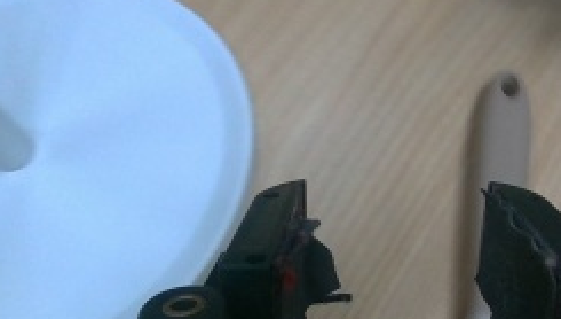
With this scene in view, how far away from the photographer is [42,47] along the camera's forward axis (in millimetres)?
268

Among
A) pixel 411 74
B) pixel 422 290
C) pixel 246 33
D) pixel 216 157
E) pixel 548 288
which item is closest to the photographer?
pixel 548 288

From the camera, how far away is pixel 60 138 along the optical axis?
0.240 meters

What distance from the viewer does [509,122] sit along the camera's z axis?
208mm

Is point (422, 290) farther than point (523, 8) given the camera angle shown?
No

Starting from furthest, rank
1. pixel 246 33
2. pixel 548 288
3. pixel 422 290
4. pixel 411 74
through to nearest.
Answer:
1. pixel 246 33
2. pixel 411 74
3. pixel 422 290
4. pixel 548 288

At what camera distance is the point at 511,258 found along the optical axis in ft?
0.274

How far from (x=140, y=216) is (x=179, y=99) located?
0.193ft

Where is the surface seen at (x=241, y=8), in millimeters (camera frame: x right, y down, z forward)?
(-19, -80, 280)

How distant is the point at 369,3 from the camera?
27.2cm

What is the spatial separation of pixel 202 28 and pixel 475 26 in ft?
0.458

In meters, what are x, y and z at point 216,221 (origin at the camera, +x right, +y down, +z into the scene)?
(-0.026, 0.026, 0.210)

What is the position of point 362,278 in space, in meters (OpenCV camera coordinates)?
(0.034, 0.049, 0.201)

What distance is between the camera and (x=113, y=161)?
0.759ft

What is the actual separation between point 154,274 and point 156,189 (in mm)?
38

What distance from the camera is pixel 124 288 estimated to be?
0.664 ft

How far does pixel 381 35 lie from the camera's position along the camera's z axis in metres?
0.261

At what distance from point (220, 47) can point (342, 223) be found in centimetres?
10.6

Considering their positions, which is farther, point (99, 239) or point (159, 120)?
point (159, 120)

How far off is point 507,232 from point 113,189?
178mm

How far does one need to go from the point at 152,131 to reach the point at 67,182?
0.041m

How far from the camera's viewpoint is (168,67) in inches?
9.93

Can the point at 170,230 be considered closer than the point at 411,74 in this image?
Yes
